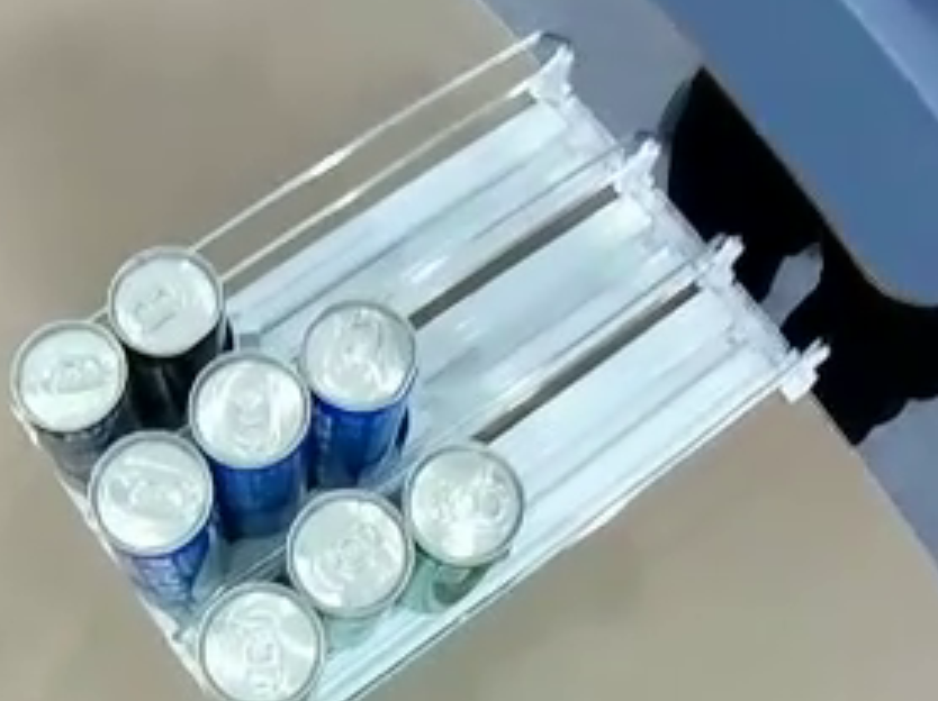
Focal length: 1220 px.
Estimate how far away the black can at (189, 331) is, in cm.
53.4
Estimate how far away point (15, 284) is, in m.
0.670
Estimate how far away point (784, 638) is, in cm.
62.9
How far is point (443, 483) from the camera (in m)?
0.503
